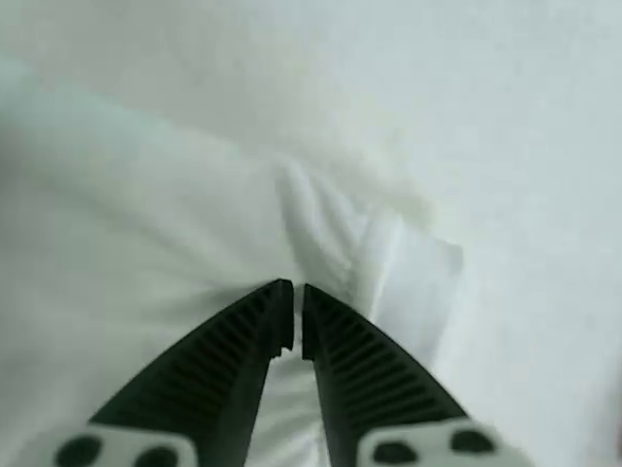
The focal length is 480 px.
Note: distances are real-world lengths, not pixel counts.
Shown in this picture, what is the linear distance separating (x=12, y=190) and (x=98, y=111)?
0.031 metres

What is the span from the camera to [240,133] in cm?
12.2

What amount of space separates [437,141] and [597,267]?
5.6 cm

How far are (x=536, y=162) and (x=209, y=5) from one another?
0.091m

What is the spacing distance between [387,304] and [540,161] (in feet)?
0.180

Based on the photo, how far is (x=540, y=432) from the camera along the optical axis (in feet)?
0.455

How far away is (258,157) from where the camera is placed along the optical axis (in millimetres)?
123

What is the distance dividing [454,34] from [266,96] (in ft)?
0.161

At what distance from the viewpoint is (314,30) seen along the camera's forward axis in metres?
0.117

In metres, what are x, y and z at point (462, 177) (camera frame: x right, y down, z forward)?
(0.040, -0.015, 0.124)

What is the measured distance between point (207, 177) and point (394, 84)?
53 millimetres

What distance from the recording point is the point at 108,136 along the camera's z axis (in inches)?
4.82

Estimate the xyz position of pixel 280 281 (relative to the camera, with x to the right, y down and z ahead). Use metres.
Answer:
(-0.008, 0.013, 0.128)

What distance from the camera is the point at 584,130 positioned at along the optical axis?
0.399ft

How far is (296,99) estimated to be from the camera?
0.395ft

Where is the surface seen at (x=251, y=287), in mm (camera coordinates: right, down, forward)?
(-16, 15, 130)

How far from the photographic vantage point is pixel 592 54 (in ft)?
0.388

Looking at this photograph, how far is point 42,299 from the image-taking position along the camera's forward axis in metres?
0.131
